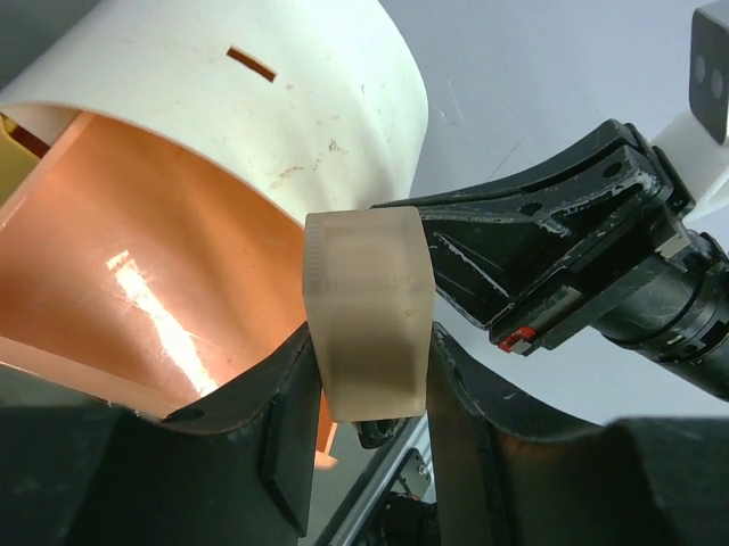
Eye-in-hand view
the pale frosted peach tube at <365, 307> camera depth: 105 mm.
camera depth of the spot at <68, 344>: 182 mm.
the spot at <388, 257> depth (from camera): 107 mm.
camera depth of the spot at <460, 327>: 766 mm.
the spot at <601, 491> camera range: 38 mm.
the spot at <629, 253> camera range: 173 mm.
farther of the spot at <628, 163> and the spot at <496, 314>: The spot at <496, 314>.
